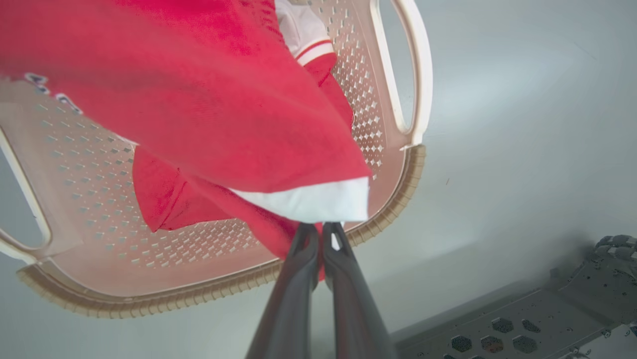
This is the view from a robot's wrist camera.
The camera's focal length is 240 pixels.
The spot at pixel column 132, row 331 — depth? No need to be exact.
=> I'd say 314 millimetres.
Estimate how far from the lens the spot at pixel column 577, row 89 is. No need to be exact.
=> That's 325 millimetres.
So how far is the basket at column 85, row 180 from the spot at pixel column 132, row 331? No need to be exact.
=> That's roughly 238 millimetres.
